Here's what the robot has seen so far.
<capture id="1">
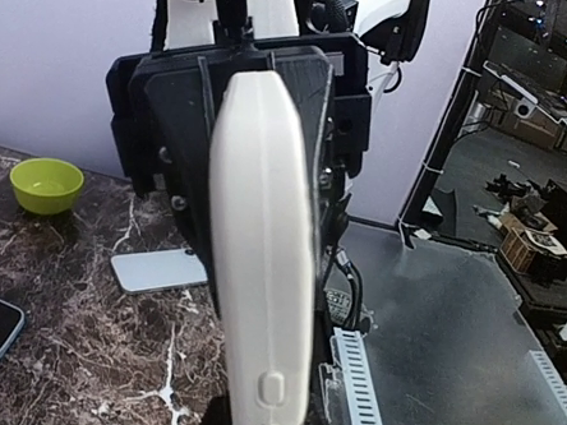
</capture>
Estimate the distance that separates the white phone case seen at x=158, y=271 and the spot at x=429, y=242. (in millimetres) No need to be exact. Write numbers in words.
five hundred eighty-two millimetres
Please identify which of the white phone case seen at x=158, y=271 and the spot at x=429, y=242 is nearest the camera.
the white phone case seen at x=158, y=271
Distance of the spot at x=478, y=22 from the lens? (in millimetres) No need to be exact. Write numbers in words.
six hundred eighty-two millimetres
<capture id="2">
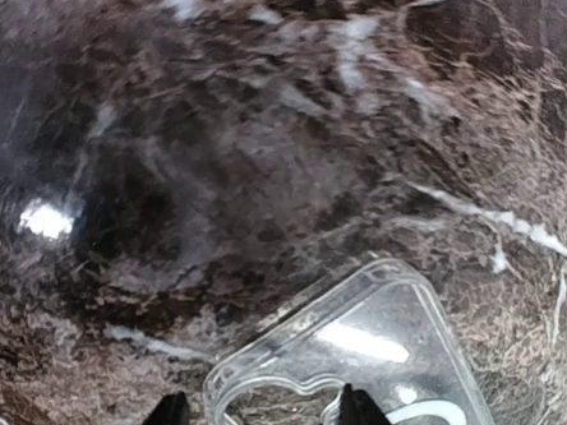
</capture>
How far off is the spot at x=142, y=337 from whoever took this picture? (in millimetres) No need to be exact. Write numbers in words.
one hundred twelve millimetres
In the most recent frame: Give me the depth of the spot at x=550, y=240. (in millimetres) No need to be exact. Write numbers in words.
one hundred forty millimetres
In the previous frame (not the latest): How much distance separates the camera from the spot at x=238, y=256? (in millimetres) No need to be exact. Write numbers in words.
sixty-one millimetres
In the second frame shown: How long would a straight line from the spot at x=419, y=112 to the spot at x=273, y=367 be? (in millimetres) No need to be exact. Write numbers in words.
eighty-three millimetres
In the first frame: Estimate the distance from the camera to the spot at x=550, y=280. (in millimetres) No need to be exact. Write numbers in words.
two thousand eight hundred twenty-eight millimetres
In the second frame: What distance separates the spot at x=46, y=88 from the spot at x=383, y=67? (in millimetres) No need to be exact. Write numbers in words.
eighty-three millimetres
